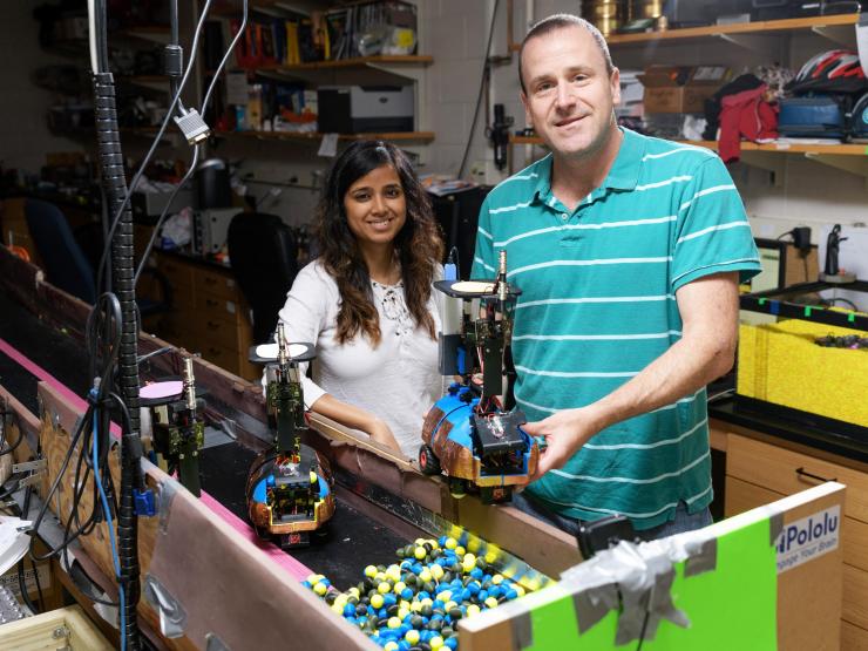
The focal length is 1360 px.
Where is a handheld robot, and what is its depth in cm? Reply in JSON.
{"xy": [475, 401], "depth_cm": 203.5}
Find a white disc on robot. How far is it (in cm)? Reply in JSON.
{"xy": [272, 350], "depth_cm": 212.1}
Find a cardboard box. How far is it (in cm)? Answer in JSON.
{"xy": [680, 87], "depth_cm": 355.0}
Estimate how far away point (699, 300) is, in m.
2.10
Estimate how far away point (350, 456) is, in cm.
227.1
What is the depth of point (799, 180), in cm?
354.0
